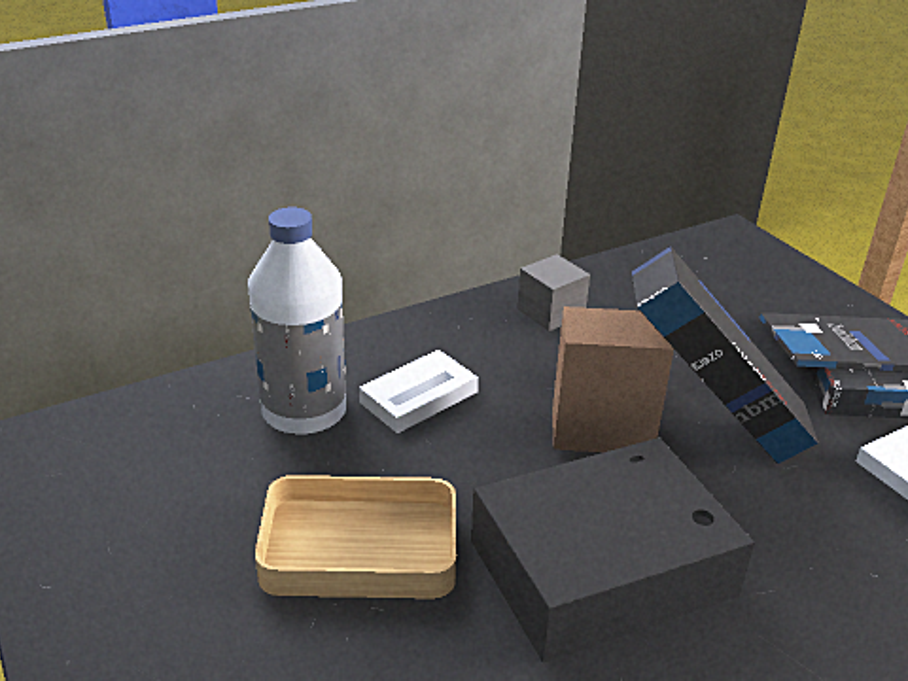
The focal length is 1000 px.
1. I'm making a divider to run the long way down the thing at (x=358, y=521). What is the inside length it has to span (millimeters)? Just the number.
123
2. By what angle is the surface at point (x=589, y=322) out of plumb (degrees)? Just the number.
90
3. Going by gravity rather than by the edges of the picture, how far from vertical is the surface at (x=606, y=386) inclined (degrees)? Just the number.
0
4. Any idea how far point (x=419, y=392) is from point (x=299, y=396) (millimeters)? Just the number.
104
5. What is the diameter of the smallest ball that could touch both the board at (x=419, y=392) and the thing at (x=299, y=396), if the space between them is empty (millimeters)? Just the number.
10
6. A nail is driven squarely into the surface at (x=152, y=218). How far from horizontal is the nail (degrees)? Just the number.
0
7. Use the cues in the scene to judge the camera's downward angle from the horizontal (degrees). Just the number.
35
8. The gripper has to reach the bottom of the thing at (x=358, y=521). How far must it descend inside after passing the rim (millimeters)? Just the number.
21
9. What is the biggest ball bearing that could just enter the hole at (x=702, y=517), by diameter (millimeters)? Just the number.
14
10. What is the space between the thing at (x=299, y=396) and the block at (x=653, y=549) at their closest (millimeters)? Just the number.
159
